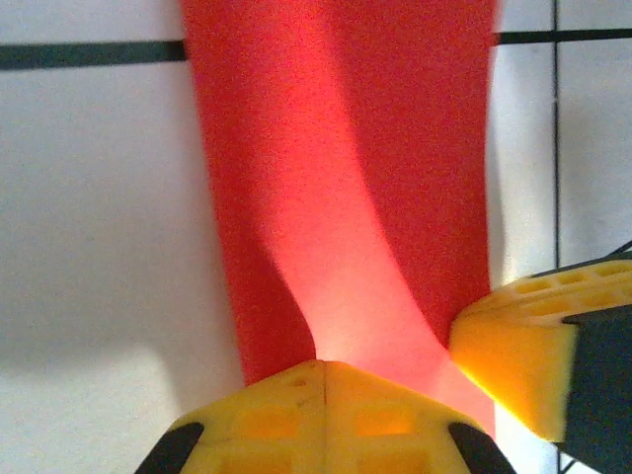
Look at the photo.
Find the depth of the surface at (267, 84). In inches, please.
3.3 in
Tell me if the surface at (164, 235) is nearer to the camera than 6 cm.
no
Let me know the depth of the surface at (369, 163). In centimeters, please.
10.2 cm
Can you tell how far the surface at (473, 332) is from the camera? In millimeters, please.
122 mm
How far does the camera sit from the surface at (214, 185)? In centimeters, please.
8.2 cm
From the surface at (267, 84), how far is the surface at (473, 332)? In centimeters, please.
9.4 cm
